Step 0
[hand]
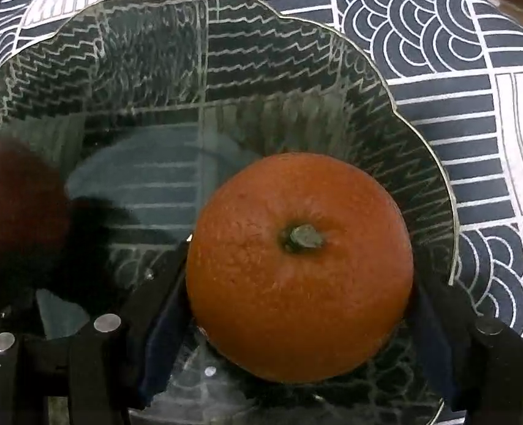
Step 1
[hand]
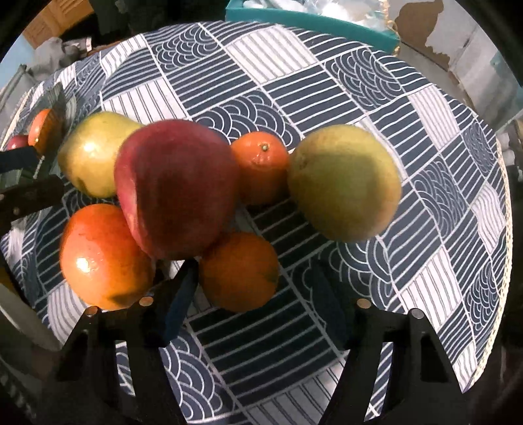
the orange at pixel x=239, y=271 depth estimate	9.3 cm
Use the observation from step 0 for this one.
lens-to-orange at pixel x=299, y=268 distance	8.2 cm
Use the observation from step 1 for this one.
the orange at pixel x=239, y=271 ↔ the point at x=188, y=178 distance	4.9 cm
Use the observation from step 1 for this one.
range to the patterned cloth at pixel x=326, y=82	16.2 cm
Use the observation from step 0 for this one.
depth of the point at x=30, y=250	12.1 cm
